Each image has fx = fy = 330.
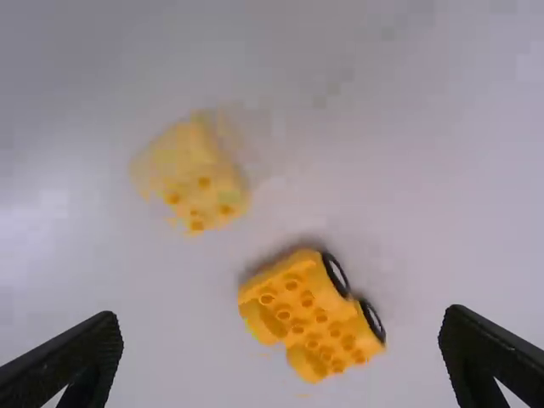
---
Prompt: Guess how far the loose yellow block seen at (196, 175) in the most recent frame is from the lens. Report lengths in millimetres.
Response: Approx. 152 millimeters

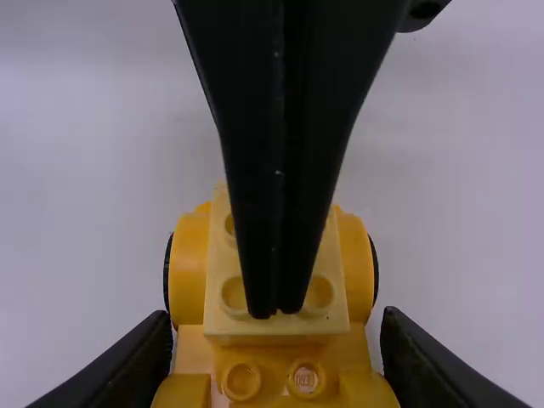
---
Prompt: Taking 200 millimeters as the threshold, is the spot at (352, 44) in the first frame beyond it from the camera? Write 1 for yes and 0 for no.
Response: 0

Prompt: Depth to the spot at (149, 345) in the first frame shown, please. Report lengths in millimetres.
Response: Approx. 230 millimeters

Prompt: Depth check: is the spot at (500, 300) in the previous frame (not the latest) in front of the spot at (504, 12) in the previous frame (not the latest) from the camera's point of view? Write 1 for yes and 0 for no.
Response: 0

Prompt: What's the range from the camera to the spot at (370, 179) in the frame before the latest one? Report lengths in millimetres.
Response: Approx. 171 millimeters

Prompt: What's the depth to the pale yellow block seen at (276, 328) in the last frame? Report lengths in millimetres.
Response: Approx. 72 millimeters

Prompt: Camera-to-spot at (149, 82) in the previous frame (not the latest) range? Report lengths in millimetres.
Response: Approx. 144 millimeters

